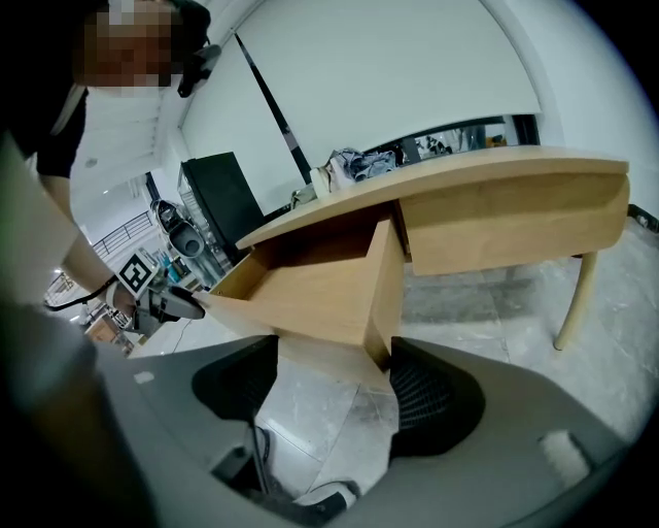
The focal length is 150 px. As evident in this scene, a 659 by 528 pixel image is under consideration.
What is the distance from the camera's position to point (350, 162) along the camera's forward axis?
0.752 m

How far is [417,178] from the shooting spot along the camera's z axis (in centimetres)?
12.8

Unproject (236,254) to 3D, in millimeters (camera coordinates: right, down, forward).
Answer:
(-615, -41, 899)

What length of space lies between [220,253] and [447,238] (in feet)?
3.789

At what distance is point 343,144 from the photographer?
95.5 cm

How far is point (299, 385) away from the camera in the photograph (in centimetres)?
40.7

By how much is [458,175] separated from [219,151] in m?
2.196

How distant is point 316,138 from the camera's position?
1.006 metres

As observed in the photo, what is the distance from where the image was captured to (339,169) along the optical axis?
773 millimetres

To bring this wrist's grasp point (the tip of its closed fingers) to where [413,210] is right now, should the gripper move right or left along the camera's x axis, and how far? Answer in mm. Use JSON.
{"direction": "right", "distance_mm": 95}

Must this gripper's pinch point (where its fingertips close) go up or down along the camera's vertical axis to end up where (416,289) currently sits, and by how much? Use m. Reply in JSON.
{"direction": "down", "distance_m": 0.060}

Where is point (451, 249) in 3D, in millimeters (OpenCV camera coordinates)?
(141, -14, 157)

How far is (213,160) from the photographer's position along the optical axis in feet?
2.478

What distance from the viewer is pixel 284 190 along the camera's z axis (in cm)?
132.3

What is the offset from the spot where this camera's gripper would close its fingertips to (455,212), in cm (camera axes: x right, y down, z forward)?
(13.5, -10.3, 2.6)

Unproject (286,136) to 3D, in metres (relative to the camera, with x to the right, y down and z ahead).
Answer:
(-0.371, -1.005, 1.034)

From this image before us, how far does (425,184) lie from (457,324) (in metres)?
0.460

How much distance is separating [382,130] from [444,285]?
3.136ft

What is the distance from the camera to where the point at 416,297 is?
529mm

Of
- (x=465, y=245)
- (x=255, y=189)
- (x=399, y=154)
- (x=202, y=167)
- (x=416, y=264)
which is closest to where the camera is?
(x=465, y=245)

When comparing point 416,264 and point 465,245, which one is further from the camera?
point 416,264

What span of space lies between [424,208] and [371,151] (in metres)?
1.047

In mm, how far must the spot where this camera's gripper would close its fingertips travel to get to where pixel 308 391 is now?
441

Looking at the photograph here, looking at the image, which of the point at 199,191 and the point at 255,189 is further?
the point at 255,189

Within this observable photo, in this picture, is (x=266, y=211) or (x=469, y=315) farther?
(x=266, y=211)

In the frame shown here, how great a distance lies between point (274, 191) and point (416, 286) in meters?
1.427

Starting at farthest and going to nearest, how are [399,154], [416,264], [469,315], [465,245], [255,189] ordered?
[255,189]
[399,154]
[469,315]
[416,264]
[465,245]
